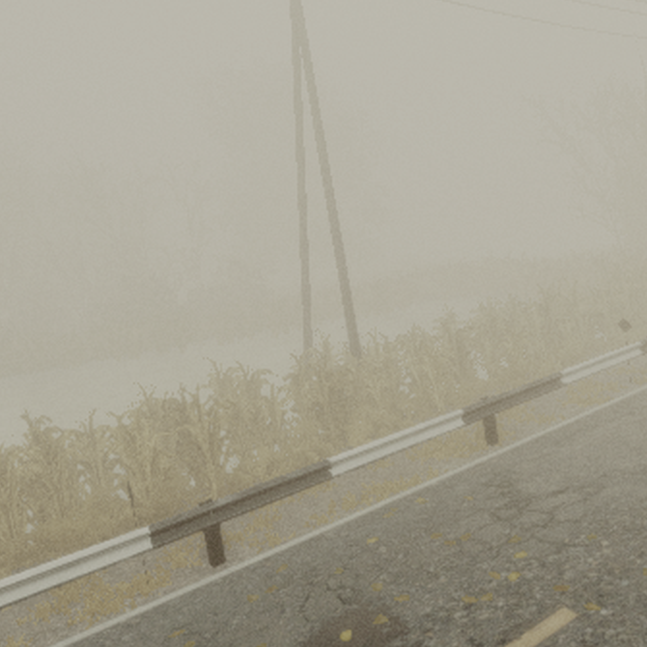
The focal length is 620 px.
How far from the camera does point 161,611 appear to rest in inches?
291

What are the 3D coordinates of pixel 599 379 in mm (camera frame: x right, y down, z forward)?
(6251, 1247, 13415)

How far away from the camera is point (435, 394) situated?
13257mm

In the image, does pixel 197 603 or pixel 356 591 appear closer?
pixel 356 591

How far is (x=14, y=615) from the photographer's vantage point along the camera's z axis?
330 inches

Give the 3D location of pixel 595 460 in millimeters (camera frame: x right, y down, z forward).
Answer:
(4018, 2000, 8807)

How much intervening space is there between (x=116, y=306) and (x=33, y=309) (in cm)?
429

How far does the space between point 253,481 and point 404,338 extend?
6.83 metres

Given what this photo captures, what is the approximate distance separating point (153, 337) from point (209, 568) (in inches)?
903

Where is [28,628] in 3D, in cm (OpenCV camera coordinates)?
(-346, 361, 798)

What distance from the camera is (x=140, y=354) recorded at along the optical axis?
30254 millimetres

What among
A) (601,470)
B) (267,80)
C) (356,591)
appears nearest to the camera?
(356,591)

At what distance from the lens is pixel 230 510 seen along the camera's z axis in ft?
27.4

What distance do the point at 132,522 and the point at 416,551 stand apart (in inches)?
191

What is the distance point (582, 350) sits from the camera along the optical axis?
1525cm

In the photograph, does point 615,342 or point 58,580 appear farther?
point 615,342

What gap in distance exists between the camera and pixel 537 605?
19.3ft

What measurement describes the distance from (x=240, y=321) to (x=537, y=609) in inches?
1011

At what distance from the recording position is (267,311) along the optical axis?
96.8ft

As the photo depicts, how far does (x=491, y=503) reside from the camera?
819 cm

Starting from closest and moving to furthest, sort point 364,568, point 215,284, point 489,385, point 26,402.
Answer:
point 364,568
point 489,385
point 26,402
point 215,284
